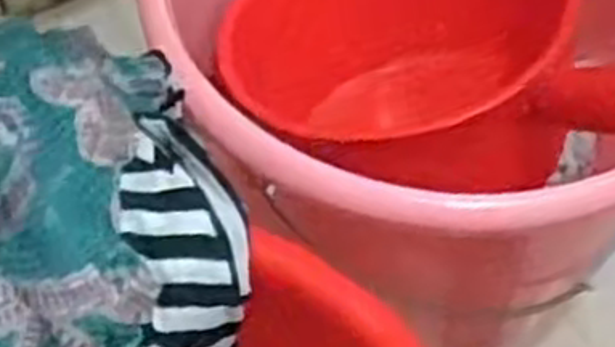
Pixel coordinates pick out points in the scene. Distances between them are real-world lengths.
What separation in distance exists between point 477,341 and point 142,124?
13.74 inches

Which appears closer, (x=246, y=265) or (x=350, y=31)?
(x=246, y=265)

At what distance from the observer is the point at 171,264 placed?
0.447 metres

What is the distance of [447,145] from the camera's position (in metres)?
0.636

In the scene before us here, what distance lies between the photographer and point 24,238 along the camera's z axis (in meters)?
0.403

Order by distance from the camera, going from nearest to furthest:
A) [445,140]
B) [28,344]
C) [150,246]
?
[28,344] < [150,246] < [445,140]

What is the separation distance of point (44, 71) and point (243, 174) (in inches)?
5.00

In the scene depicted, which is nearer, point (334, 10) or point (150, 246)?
point (150, 246)

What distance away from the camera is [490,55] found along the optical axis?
69.5cm

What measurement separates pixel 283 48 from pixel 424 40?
97 millimetres

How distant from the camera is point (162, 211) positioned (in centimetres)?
45.6

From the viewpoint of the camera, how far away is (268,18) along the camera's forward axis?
0.749m

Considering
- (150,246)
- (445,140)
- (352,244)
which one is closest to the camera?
(150,246)

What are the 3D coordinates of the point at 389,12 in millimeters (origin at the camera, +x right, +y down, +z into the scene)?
(53, -104, 723)

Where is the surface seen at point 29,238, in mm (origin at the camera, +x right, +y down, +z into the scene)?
(-101, 24, 402)

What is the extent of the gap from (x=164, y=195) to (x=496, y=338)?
352 mm

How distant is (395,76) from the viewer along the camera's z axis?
732 millimetres

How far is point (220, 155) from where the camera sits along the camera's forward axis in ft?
1.732

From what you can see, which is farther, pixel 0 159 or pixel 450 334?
pixel 450 334

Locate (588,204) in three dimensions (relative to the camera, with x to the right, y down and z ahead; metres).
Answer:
(0.128, 0.014, 0.515)

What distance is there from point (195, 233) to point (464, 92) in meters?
0.304

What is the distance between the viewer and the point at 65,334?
0.401m

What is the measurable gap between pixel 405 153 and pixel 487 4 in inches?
4.58
